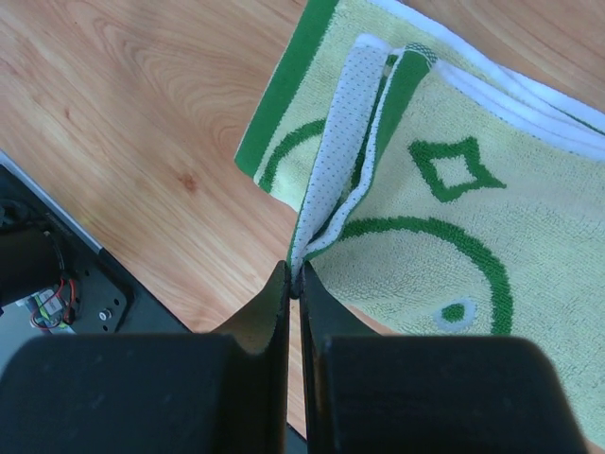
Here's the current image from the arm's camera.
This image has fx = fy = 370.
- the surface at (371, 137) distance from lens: 15 cm.
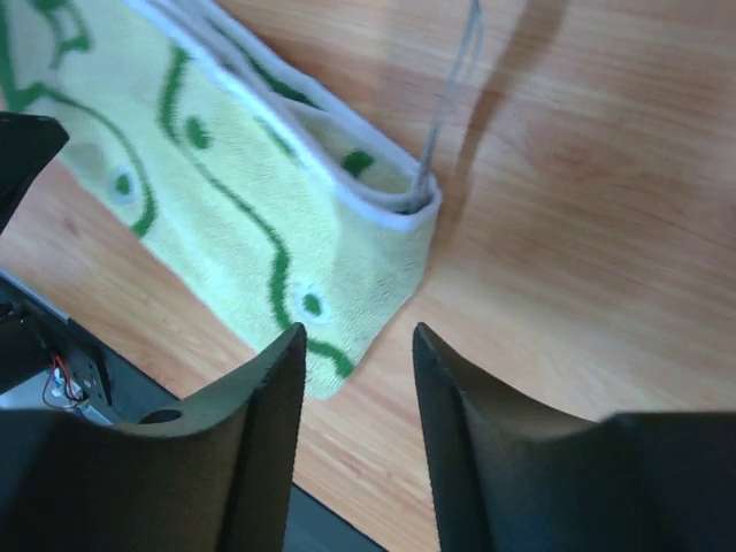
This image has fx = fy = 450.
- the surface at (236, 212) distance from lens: 18 cm.
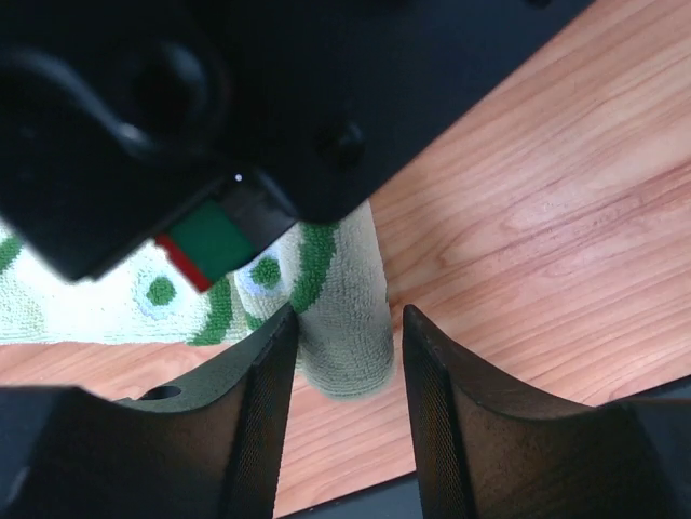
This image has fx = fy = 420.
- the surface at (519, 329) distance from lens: 15 cm.
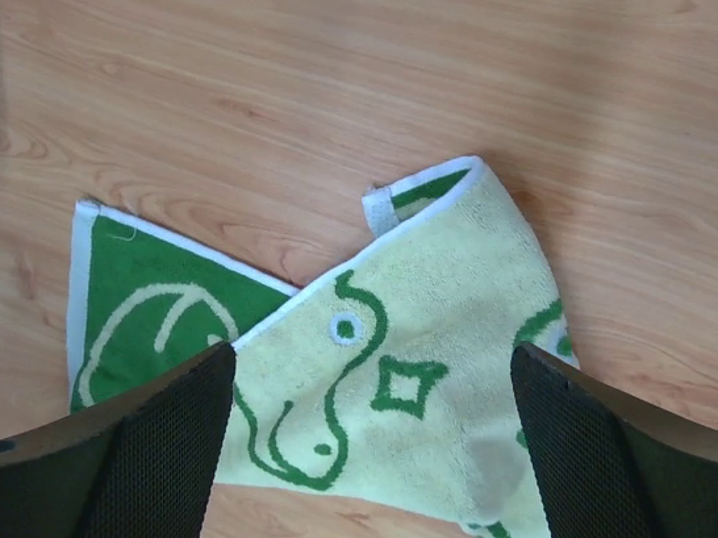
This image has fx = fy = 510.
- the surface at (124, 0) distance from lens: 27 cm.
